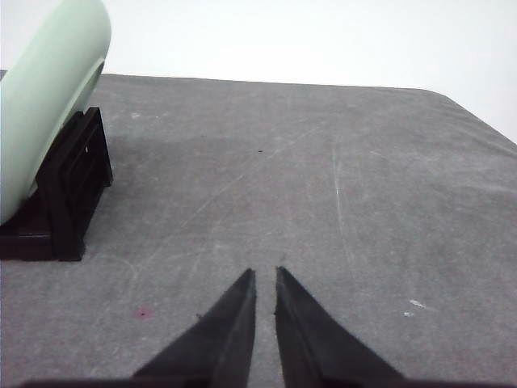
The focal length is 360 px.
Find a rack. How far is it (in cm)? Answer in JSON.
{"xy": [69, 186], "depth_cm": 26.1}
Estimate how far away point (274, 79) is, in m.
0.694
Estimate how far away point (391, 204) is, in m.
0.376
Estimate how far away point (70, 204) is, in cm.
26.4
